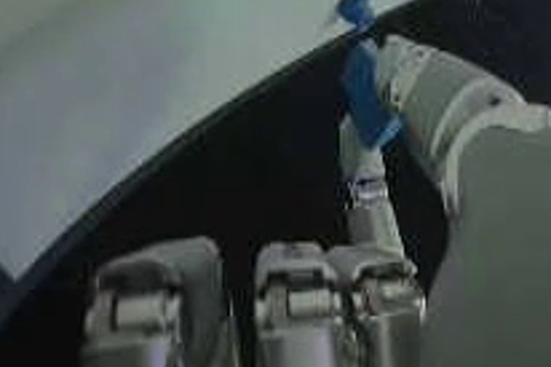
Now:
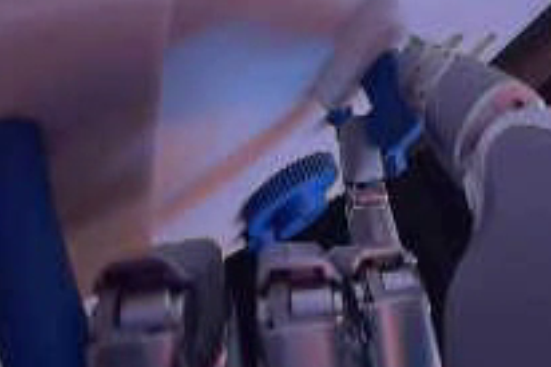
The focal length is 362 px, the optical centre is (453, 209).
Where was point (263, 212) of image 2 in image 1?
out of view
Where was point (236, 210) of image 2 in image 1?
out of view
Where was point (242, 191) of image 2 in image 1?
out of view
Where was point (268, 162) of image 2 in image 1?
out of view
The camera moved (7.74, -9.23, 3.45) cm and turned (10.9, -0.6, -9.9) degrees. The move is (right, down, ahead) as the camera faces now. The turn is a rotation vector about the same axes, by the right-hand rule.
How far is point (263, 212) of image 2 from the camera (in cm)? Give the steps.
In image 1: out of view, so can't triangulate
Estimated depth: about 17.8 cm
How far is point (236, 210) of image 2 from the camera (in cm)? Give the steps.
In image 1: out of view, so can't triangulate
Estimated depth: about 17.7 cm
